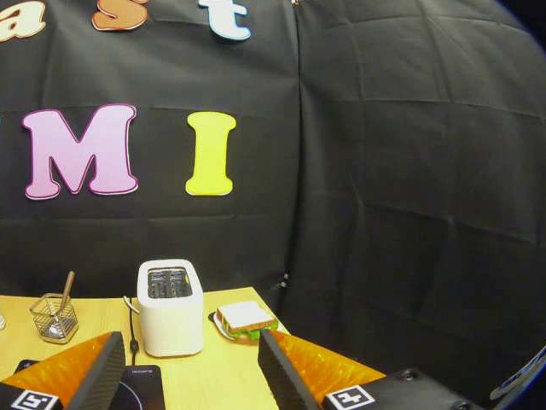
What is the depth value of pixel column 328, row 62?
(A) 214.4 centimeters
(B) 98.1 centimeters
(B) 98.1 centimeters
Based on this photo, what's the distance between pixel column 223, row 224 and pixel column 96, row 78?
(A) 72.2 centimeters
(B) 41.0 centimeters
(A) 72.2 centimeters
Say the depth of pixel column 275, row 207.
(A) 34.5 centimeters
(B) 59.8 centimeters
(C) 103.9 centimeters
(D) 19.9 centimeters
(C) 103.9 centimeters
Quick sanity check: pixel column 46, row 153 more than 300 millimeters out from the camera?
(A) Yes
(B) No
(A) Yes
